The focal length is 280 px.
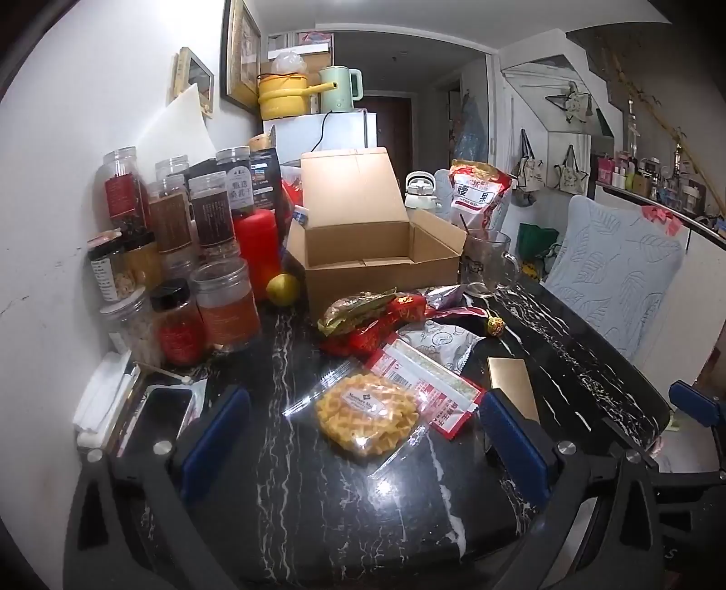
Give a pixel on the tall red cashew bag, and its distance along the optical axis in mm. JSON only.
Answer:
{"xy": [480, 194], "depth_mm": 550}

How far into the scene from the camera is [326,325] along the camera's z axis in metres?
0.309

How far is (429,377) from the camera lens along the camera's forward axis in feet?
0.907

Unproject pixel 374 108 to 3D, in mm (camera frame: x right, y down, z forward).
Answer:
(187, -2858, 3286)

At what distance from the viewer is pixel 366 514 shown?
0.175m

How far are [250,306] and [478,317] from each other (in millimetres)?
340

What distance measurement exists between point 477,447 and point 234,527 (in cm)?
22.7

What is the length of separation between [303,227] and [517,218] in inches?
85.90

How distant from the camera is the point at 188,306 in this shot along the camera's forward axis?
0.312 meters

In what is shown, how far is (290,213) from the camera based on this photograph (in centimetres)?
57.0

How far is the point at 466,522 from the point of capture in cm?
15.9

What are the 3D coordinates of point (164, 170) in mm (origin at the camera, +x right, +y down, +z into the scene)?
(-300, -207, 307)

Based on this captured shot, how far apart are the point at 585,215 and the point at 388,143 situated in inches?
142.89

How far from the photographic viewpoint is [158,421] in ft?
0.761

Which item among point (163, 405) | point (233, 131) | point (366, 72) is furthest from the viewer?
point (366, 72)

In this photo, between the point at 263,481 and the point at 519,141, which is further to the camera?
the point at 519,141

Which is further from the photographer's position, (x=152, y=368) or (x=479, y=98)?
(x=479, y=98)

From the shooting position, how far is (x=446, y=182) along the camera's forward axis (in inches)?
40.76
